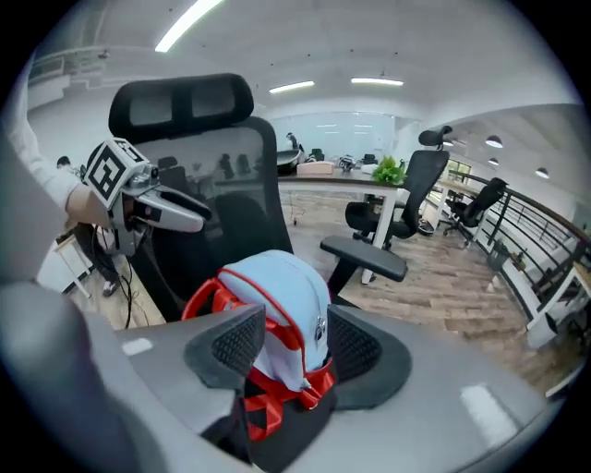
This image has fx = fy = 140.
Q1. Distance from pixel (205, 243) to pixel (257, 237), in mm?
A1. 148 millimetres

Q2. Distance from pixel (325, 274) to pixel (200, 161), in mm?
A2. 1149 millimetres

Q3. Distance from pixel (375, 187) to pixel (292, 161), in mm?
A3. 518 millimetres

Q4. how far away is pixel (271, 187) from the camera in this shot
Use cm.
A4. 42.5 centimetres

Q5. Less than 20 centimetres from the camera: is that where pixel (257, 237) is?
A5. No

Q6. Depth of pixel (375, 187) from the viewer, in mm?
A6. 641 millimetres

